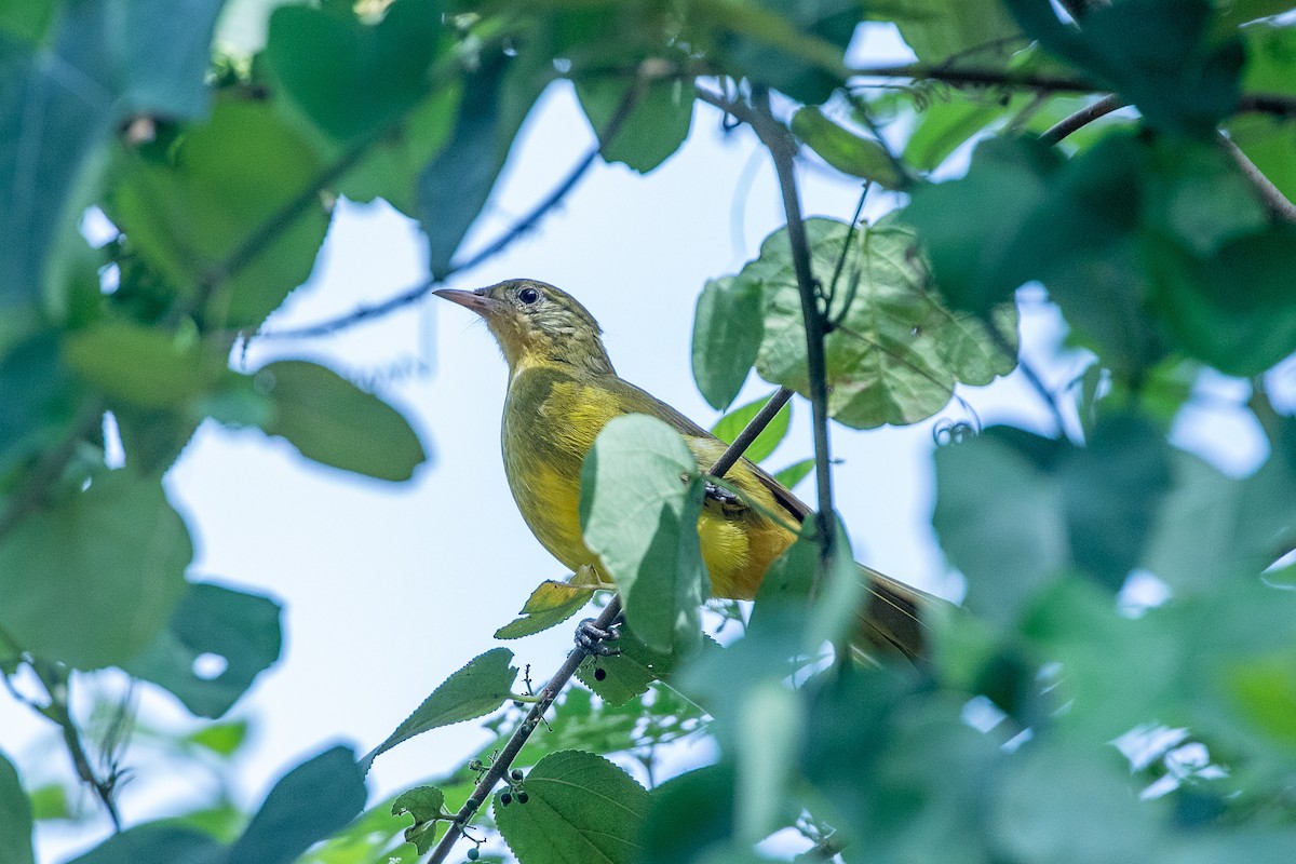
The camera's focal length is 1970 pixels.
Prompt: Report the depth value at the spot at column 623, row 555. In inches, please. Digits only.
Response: 19.2

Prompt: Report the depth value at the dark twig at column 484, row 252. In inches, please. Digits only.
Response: 19.3

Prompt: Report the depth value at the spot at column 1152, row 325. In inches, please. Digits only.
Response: 18.3

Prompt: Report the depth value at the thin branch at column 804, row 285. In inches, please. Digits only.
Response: 19.4

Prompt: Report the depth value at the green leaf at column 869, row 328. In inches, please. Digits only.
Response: 24.6

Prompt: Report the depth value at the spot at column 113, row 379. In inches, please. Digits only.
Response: 17.0

